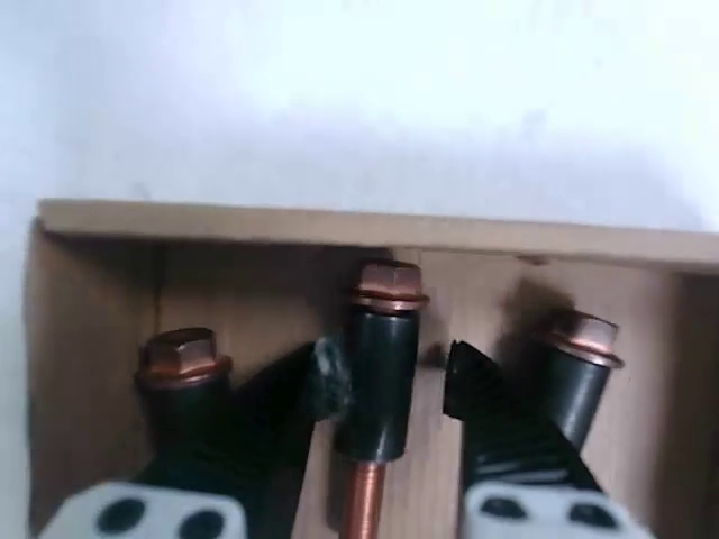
Could you tell me the width of the copper hex-flange bolt located at (181, 356)?
Answer: Best guess: 18 mm.
Let me know the depth of the copper hex-flange bolt located at (181, 356).
Answer: The camera is 115 mm from the copper hex-flange bolt located at (181, 356).
